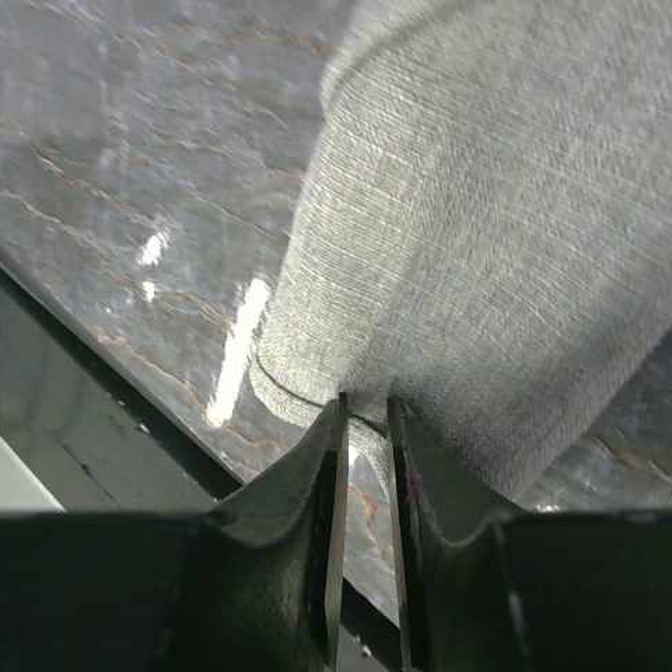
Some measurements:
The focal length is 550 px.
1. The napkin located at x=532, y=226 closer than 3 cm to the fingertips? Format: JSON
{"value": false}
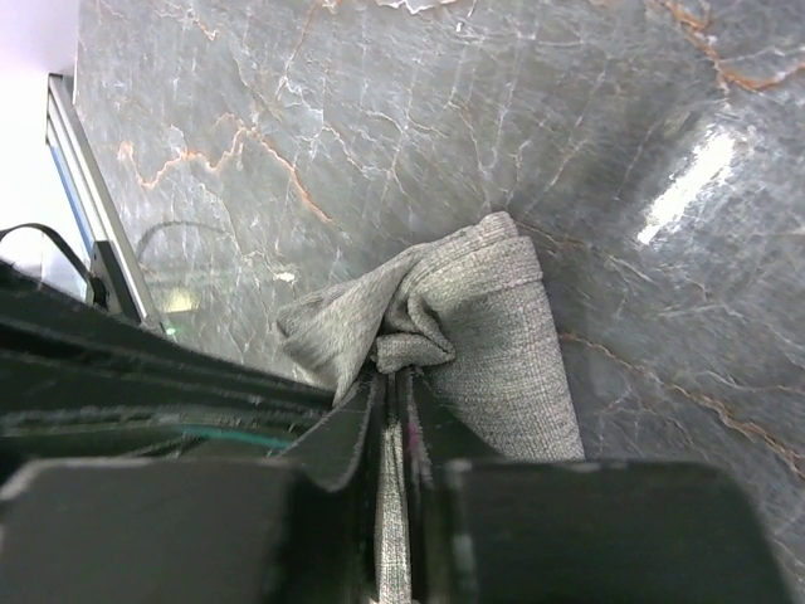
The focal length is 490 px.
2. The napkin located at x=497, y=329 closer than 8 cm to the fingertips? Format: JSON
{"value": true}
